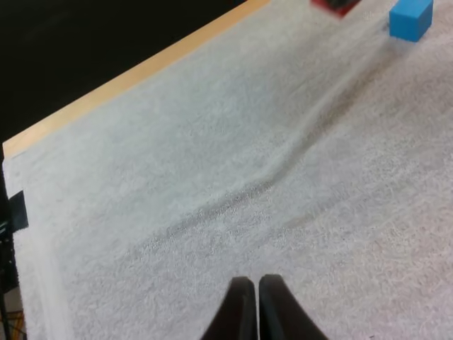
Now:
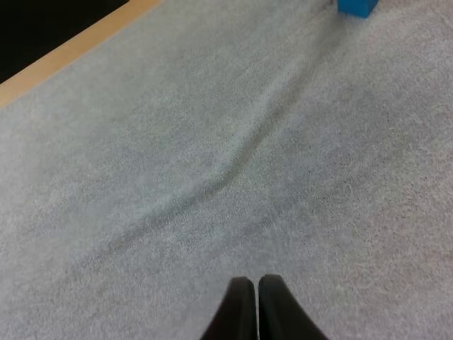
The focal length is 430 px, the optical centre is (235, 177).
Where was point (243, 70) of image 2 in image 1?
[298, 86]
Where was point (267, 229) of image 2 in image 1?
[310, 224]
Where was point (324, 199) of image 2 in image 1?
[365, 200]
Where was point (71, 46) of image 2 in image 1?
[148, 64]
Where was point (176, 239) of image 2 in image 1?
[226, 229]
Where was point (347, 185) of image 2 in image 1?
[389, 188]
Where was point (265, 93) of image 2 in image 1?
[316, 106]
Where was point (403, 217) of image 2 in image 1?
[440, 219]
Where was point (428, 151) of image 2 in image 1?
out of view
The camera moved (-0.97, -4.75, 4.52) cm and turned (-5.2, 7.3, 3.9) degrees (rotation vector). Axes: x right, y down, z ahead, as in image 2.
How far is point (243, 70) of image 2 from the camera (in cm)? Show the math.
In image 1: (298, 86)
Lens distortion: small
Without the rotation = (298, 86) rotated by (5.2, -7.3, -3.9) degrees = (236, 43)
Parallax in y = 43 - 70 = -27 px
Pixels from centre = 43 - 177 = -134 px
Depth = (focal length · move down - pixels from centre · move ahead) / parallax = (430 · (-4.75) - (-134) · 4.52) / (-27) = (-2042.5 - (-605.68)) / (-27) = -1436.82 / (-27) = 53.2 cm
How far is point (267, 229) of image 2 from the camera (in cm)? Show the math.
In image 1: (310, 224)
Lens distortion: small
Without the rotation = (310, 224) rotated by (5.2, -7.3, -3.9) degrees = (256, 181)
Parallax in y = 181 - 229 = -48 px
Pixels from centre = 181 - 177 = 4 px
Depth = (focal length · move down - pixels from centre · move ahead) / parallax = (430 · (-4.75) - 4 · 4.52) / (-48) = (-2042.5 - 18.08) / (-48) = -2060.58 / (-48) = 42.9 cm
